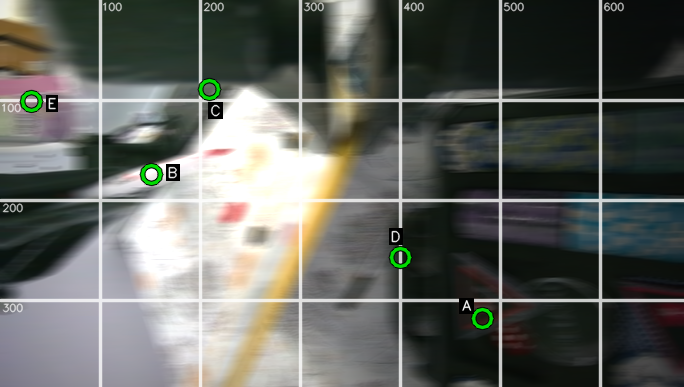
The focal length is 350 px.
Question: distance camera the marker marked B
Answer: 6.6 inches.

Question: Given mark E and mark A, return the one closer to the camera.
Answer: Mark A.

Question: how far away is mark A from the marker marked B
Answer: 10.1 inches.

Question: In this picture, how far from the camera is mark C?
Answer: 22.0 inches.

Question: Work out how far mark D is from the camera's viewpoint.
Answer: 13.7 inches.

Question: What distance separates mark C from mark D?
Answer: 16.3 inches.

